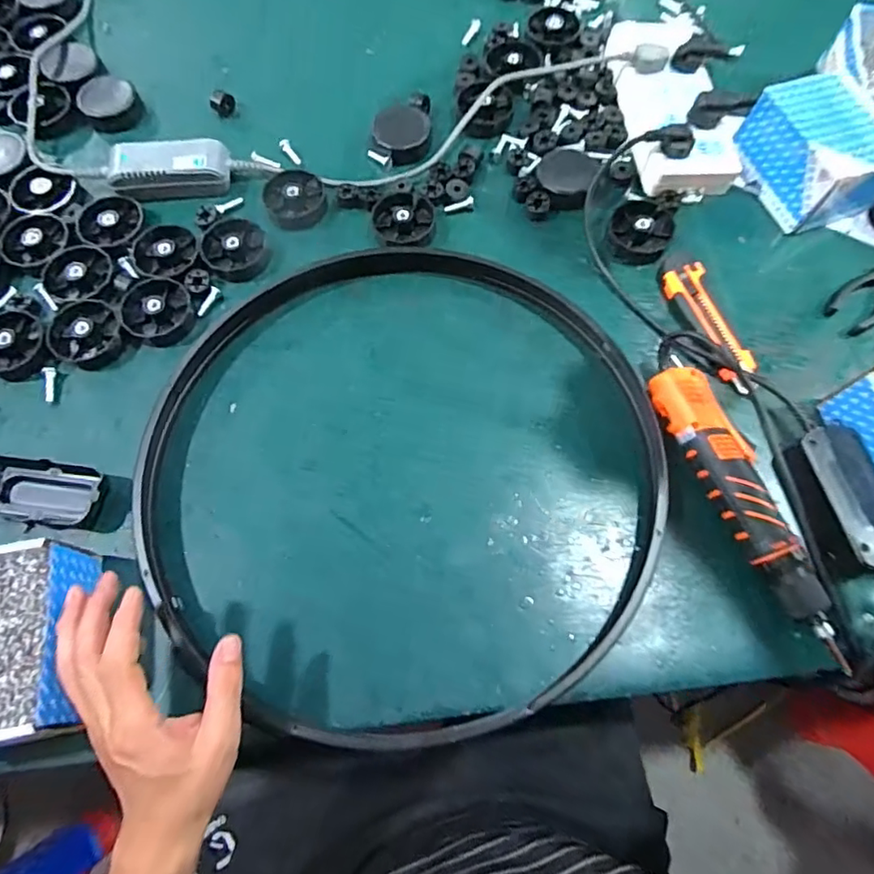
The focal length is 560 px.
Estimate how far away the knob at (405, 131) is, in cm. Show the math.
Edges: (400, 102), (400, 166)
Actual span across the view ~ 7.3 cm
Span in the image = 166 - 102 = 64 px
Depth = focal length * actual span / span in the image = 560 * 7.3 / 64 = 63.9 cm
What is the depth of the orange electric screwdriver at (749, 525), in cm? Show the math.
Edges: (661, 370), (851, 673)
Actual span across the view ~ 30.4 cm
Span in the image = sqrt((851 - 661)**2 + (673 - 370)**2) = 358 px
Depth = focal length * actual span / span in the image = 560 * 30.4 / 358 = 47.6 cm
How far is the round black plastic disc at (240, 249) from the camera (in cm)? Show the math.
Edges: (201, 249), (270, 250)
Actual span across the view ~ 7.3 cm
Span in the image = sqrt((270 - 201)**2 + (250 - 249)**2) = 69 px
Depth = focal length * actual span / span in the image = 560 * 7.3 / 69 = 59.2 cm
